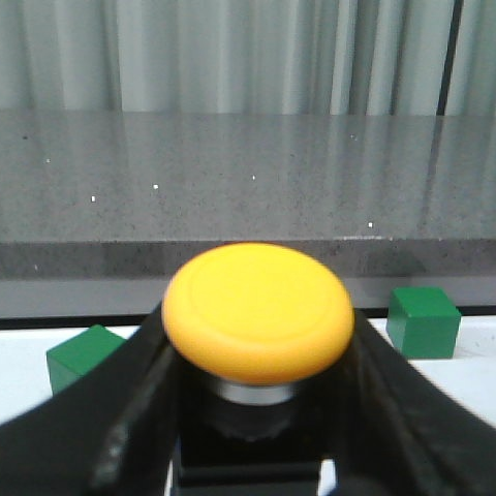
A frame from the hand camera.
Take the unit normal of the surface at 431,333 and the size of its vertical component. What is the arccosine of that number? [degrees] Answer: 88
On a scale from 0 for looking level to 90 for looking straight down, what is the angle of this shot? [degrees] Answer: 26
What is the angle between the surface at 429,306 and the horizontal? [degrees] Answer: 1
